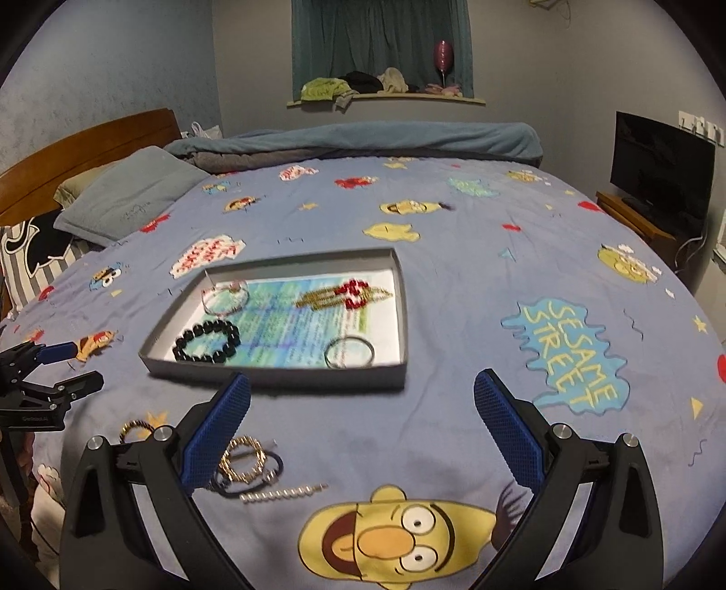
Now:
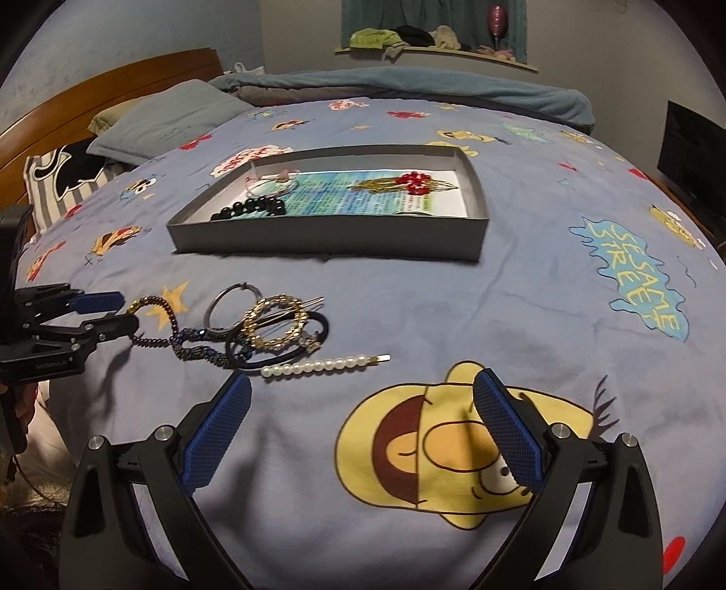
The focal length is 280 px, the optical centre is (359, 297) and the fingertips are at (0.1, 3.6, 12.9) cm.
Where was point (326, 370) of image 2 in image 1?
[284, 496]
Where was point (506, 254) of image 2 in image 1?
[430, 375]
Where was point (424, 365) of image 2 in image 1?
[354, 489]
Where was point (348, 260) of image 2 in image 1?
[294, 398]
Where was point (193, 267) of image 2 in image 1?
[169, 397]
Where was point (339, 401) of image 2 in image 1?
[297, 515]
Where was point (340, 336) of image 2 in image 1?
[291, 471]
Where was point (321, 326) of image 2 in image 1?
[277, 464]
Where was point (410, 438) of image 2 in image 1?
[348, 539]
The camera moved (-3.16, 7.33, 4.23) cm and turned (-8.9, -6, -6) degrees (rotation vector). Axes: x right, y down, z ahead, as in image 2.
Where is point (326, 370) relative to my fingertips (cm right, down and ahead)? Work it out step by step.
In image 1: (284, 496)
Lens distortion: too large to triangulate
Depth ≈ 14.4 cm
Right of the camera = (x − centre x) × depth ÷ focal length = (326 − 359) × 14.4 ÷ 280 = -1.7 cm
Down from the camera = (y − centre y) × depth ÷ focal length = (370 − 297) × 14.4 ÷ 280 = 3.8 cm
From the fingertips = (right, down, depth) − fingertips = (-1.7, 3.8, 14.4) − (0.1, 3.6, 12.9) = (-1.8, 0.2, 1.5) cm
Between the fingers? maybe
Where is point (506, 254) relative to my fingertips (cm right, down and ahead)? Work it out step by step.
In image 1: (430, 375)
Lens distortion: too large to triangulate
Depth ≈ 19.4 cm
Right of the camera ≈ 11.5 cm
Down from the camera ≈ -3.3 cm
From the fingertips = (right, down, depth) − fingertips = (11.5, -3.3, 19.4) − (0.1, 3.6, 12.9) = (11.4, -6.9, 6.5) cm
Between the fingers? no
